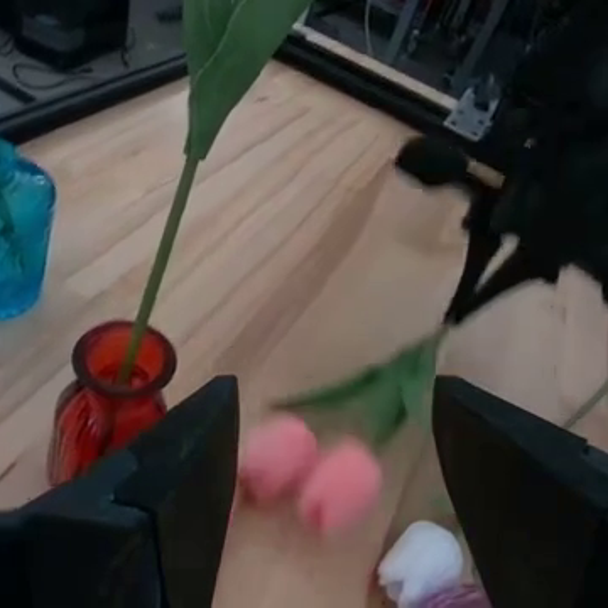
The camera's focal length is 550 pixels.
From one end to the other, the pink flower is roughly 57mm.
The distance from the camera to the pink flower comes out to 311mm.
For the pink flower, the width is 39mm.
